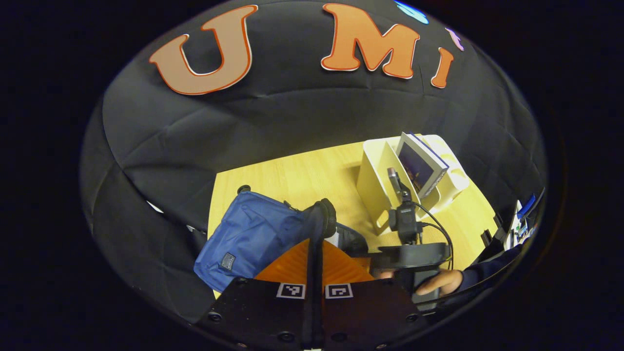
[request] Depth of point column 226, row 94 from the viewer? Report lengths in cm. Answer in JSON.
[reply] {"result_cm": 33.0}
[request] Next: point column 281, row 250 or point column 250, row 181, which is closer to the camera? Answer in JSON.
[reply] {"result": "point column 281, row 250"}
[request] Looking at this photo, what's the depth of point column 321, row 257? Report lengths in cm. Answer in JSON.
[reply] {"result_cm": 10.6}
[request] Work out how far point column 212, row 221 is from the camera's viewpoint. Report lengths in cm. Answer in JSON.
[reply] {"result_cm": 46.0}
[request] 20 cm: is point column 252, row 120 farther than that from the camera? Answer in JSON.
[reply] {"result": true}
[request] Quick one: depth of point column 322, row 124? Report lengths in cm. Answer in JSON.
[reply] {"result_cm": 53.3}
[request] Point column 212, row 221 is how far from point column 250, row 181? Report lengths in cm. Answer in JSON.
[reply] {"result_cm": 23.3}
